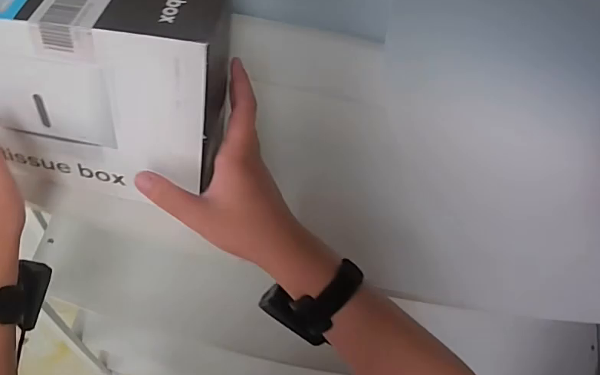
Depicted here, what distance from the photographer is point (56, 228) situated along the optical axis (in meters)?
0.769

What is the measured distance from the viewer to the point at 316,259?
0.376 metres

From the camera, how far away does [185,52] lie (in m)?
0.287

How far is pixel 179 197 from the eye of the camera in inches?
14.12

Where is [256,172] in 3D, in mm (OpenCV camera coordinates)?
(-34, -12, 375)

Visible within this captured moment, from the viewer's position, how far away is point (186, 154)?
379 millimetres

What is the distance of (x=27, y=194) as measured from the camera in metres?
0.433

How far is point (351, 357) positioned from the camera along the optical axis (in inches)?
14.80

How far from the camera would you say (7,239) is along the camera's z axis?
33.7cm

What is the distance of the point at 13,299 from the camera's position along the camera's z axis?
35.4 centimetres

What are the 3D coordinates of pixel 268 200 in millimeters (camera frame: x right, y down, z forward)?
(-25, 10, 374)
